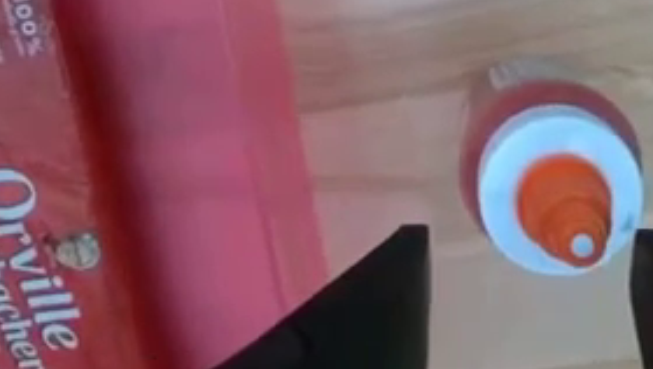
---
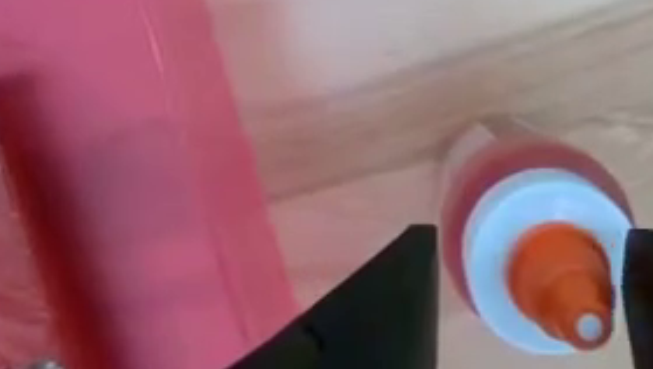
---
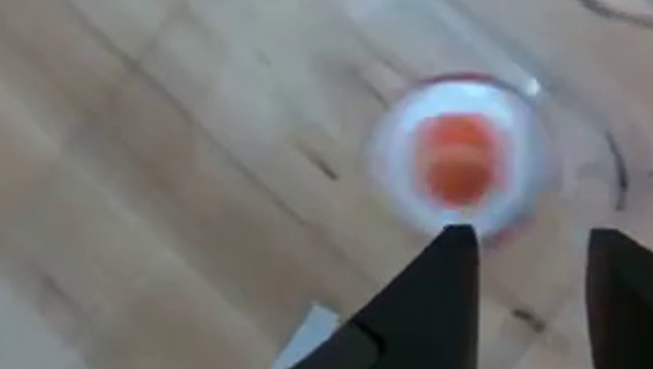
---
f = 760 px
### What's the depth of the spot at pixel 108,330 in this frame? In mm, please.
Close to 252 millimetres.

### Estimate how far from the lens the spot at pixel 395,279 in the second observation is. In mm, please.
Its depth is about 88 millimetres.

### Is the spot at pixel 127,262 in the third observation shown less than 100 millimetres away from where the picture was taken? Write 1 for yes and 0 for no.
0

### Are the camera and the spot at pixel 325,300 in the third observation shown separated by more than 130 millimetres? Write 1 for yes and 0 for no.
1

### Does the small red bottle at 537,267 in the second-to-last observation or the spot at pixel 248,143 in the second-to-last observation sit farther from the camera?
The spot at pixel 248,143 in the second-to-last observation, by depth.

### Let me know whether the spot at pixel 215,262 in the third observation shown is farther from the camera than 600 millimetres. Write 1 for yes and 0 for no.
0

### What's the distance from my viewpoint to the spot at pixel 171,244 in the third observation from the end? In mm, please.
Somewhere near 240 millimetres.

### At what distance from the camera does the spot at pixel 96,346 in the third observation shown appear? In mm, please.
253 millimetres, roughly.

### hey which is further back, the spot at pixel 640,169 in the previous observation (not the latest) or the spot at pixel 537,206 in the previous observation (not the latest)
The spot at pixel 640,169 in the previous observation (not the latest) is further.

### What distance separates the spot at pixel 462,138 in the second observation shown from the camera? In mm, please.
Roughly 205 millimetres.

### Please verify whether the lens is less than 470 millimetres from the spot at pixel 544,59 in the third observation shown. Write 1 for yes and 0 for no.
1

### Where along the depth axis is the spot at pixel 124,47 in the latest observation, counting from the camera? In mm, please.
The depth is 245 millimetres.

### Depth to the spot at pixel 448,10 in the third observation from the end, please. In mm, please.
Around 209 millimetres.

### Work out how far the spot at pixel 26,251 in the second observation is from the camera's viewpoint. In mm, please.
Roughly 210 millimetres.

